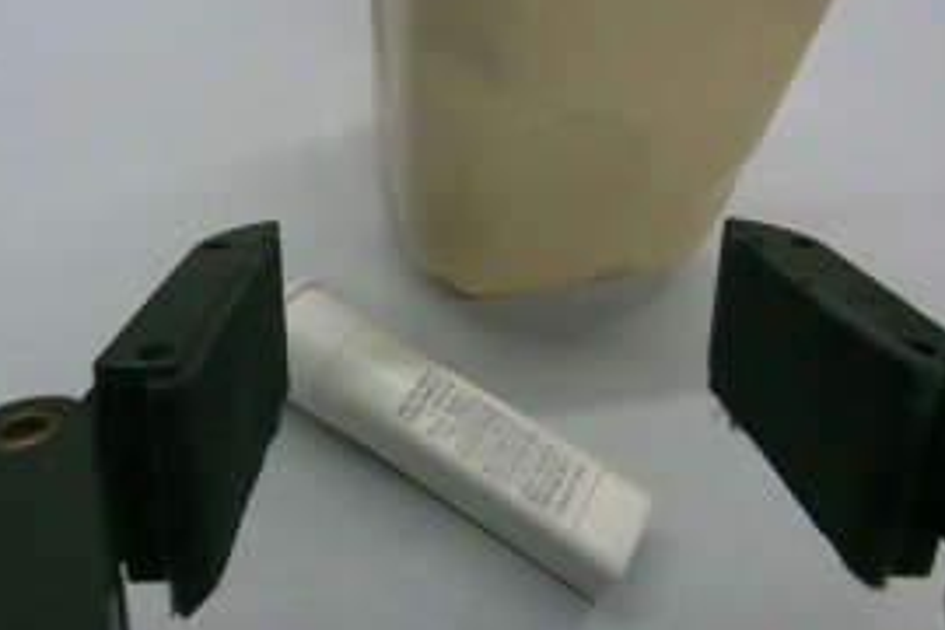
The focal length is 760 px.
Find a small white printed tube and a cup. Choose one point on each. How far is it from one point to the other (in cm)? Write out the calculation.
Small white printed tube: at (470, 439), depth ≈ 15.4 cm
Cup: at (593, 64), depth ≈ 13.5 cm
Gap across the image ≈ 7.5 cm
Depth gap = 15.4 − 13.5 = 1.9 cm
Straight-line distance = √(gap across the image² + depth gap²) = √(7.5² + 1.9²) = 7.7 cm
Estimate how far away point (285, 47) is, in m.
0.264
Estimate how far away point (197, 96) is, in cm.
24.6
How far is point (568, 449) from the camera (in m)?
0.155
